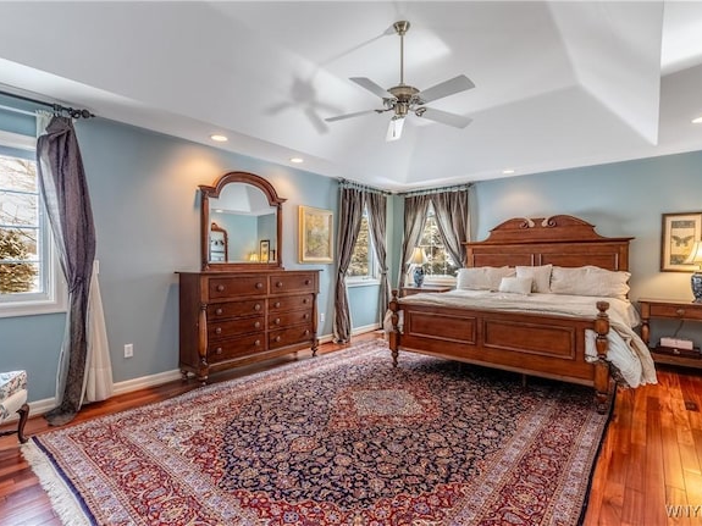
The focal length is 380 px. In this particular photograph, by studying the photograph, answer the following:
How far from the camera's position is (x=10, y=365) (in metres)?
2.78

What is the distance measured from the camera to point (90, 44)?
240 centimetres

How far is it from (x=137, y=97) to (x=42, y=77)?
554mm

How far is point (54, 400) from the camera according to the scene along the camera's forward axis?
2975mm

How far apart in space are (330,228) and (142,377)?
2974 millimetres

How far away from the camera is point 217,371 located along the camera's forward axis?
371cm

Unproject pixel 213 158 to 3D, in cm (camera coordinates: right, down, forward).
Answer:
(-147, -112, 400)

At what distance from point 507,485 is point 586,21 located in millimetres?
2989

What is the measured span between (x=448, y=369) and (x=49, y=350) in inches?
144

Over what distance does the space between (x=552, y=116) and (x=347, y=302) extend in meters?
3.42

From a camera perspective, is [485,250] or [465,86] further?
[485,250]

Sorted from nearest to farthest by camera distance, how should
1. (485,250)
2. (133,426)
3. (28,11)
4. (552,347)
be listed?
(28,11), (133,426), (552,347), (485,250)

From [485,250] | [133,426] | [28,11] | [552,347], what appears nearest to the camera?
[28,11]

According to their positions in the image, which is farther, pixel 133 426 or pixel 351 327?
pixel 351 327

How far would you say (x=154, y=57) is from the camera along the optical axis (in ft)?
8.68

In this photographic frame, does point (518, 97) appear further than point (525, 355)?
Yes

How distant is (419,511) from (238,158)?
3761 millimetres

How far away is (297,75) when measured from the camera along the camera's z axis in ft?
10.8

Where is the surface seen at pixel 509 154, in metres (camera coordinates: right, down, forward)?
(1.96, -1.34, 4.68)

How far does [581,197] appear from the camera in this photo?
4.91 m

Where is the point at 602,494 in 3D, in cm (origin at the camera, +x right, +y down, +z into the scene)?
(129, 119, 195)

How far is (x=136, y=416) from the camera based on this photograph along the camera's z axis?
9.24 feet

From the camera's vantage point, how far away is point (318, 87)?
351cm
